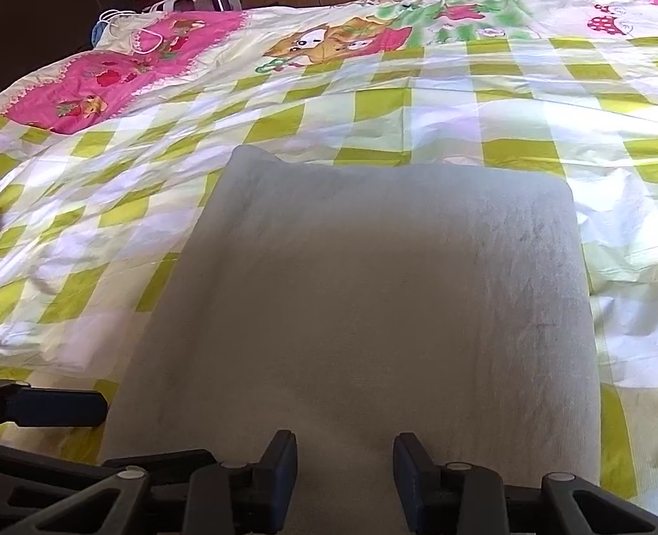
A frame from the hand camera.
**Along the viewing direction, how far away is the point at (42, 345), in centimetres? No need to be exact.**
~29 centimetres

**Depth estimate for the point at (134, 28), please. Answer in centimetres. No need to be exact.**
~122 centimetres

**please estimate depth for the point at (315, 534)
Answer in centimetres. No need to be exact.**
~12 centimetres

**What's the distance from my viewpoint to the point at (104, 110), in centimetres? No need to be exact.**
~83 centimetres

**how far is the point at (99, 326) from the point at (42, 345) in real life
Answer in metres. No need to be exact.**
~0.06 metres

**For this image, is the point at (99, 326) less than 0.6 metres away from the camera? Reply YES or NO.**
YES

